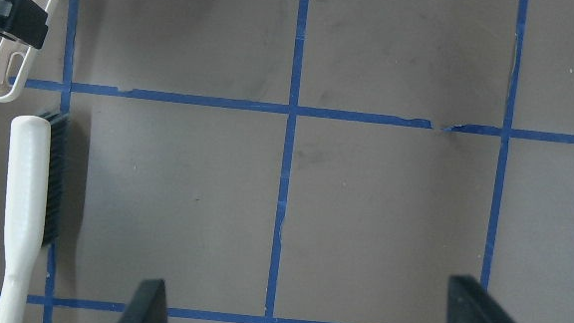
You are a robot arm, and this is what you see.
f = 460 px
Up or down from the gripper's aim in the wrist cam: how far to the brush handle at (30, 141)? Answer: 0.013 meters up
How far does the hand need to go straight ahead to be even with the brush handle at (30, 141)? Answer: approx. 0.284 meters
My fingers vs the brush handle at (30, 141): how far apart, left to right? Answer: 0.243 meters left
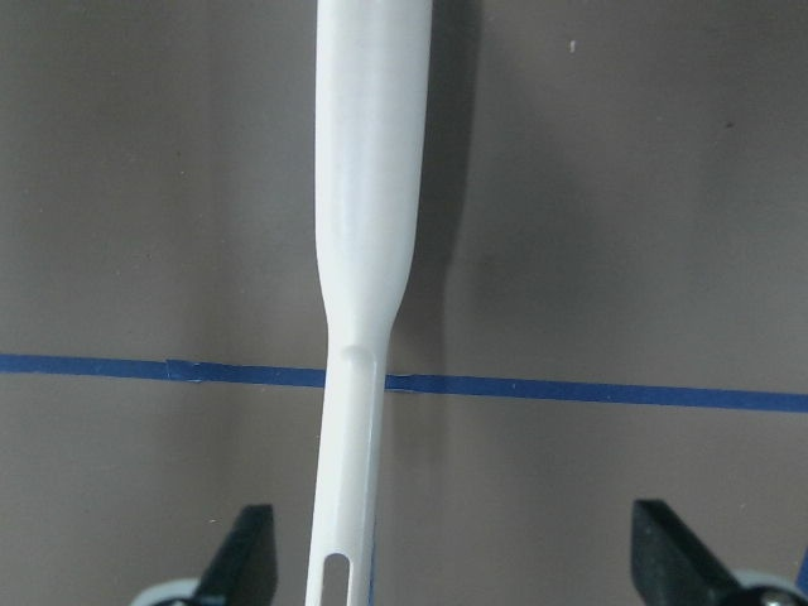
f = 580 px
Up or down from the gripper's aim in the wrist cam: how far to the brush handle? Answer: 0.142 meters up
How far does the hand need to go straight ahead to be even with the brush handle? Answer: approx. 0.045 meters
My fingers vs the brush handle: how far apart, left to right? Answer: 0.024 meters left
